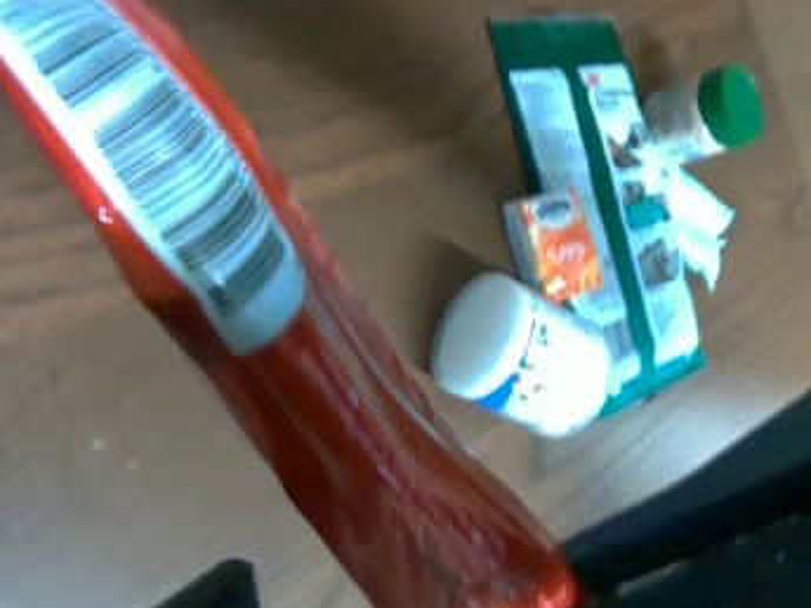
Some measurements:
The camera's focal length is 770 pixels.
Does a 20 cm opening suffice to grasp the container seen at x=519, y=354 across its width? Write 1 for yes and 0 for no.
1

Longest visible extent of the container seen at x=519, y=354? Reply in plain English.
The maximum extent of the container seen at x=519, y=354 is roughly 11.0 cm.

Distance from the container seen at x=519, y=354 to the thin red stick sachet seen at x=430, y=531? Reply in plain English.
The real-world distance between the thin red stick sachet seen at x=430, y=531 and the container seen at x=519, y=354 is approximately 32.9 cm.

